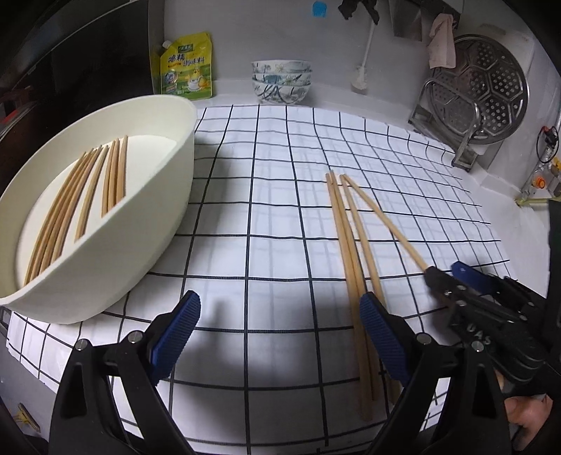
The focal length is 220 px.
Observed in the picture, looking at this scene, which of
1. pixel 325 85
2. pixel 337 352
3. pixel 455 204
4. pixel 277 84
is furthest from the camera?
pixel 325 85

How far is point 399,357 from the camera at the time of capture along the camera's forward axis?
0.205ft

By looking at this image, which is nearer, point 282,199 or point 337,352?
point 337,352

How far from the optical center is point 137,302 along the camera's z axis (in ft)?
0.42

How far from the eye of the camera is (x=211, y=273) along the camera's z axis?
15.3 centimetres

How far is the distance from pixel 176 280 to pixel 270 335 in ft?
0.26

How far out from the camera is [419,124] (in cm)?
43.7

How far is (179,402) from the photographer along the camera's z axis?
0.298 feet

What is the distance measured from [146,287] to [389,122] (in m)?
0.59

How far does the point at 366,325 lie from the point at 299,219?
0.390 ft

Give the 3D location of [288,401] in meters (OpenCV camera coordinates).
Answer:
(0.005, 0.103, 0.103)

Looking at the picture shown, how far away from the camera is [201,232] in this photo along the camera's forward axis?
17.6cm

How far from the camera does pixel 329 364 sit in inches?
4.74

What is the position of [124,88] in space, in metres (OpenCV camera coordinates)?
(-0.355, -0.335, 0.302)

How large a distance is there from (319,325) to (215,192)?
0.517 feet

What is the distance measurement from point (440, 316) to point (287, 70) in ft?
1.36

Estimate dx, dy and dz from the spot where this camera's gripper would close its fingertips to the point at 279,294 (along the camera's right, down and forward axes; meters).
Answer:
(0.000, 0.008, 0.019)

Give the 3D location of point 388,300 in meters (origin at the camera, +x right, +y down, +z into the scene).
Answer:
(0.089, 0.054, 0.155)

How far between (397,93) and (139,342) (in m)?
0.68

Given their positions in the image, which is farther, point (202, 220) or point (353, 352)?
point (202, 220)

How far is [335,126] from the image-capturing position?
32.9 cm

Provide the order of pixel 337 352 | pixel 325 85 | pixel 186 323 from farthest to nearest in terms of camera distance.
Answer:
pixel 325 85 → pixel 337 352 → pixel 186 323

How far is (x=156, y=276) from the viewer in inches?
5.72

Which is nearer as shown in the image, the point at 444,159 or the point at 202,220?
the point at 202,220

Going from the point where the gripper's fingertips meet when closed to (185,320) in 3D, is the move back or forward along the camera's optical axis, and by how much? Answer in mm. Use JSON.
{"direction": "back", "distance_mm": 41}

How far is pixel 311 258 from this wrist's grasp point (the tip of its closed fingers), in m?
0.05

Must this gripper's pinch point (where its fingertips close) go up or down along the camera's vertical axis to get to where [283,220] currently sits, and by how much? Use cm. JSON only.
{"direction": "up", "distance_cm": 4.7}
